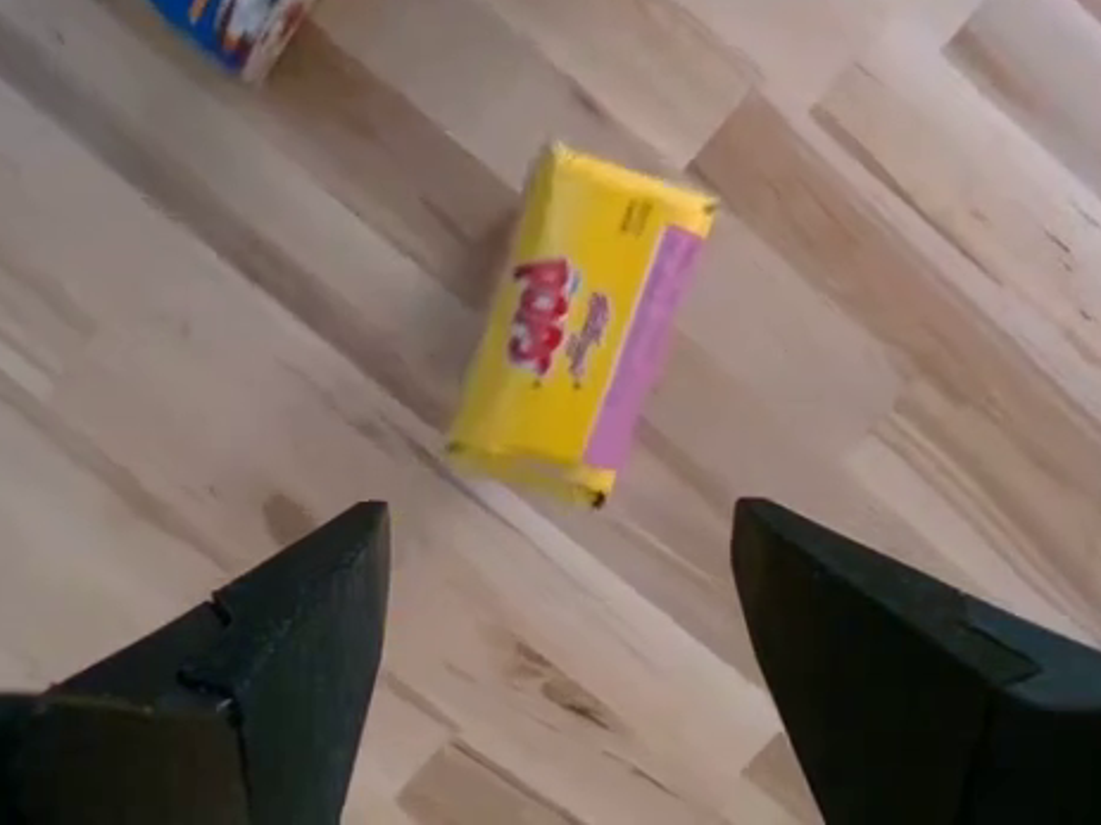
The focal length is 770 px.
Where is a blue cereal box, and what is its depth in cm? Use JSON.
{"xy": [236, 5], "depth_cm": 23.2}
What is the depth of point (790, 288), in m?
0.29
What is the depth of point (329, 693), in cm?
8.0
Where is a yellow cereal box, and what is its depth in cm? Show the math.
Location: (612, 231)
Edge pixels: (526, 482), (631, 172)
Apparent size = √((631 - 526)² + (482 - 172)²) = 327 px
True size ≈ 7.0 cm
Depth = focal length × true size / apparent size = 770 × 7.0 / 327 = 16.5 cm
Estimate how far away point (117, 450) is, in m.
0.30
